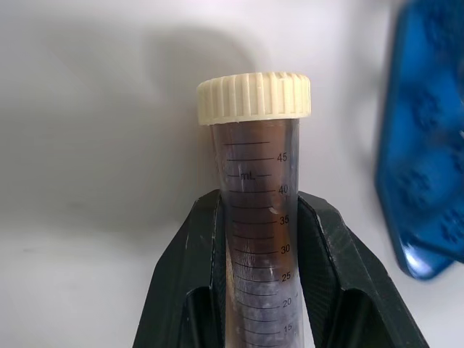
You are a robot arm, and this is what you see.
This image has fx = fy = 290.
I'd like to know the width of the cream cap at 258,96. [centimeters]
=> 1.2 cm wide.
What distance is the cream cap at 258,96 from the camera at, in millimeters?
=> I'd estimate 73 mm.
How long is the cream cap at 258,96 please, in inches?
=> close to 1.2 in
